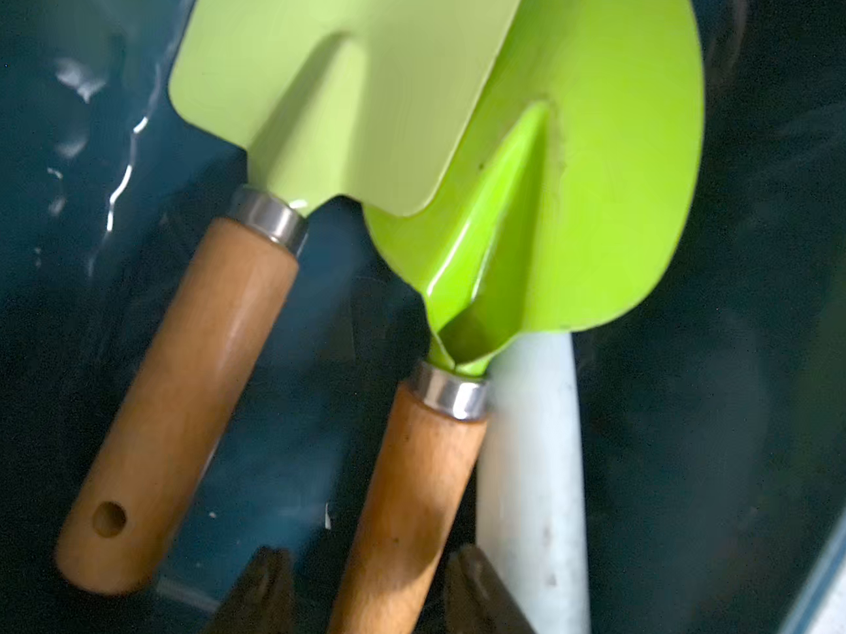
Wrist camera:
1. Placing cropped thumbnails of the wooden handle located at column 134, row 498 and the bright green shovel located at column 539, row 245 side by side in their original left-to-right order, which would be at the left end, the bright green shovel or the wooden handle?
the wooden handle
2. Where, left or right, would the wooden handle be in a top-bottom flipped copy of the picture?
left
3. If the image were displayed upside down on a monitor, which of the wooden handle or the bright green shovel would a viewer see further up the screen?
the wooden handle
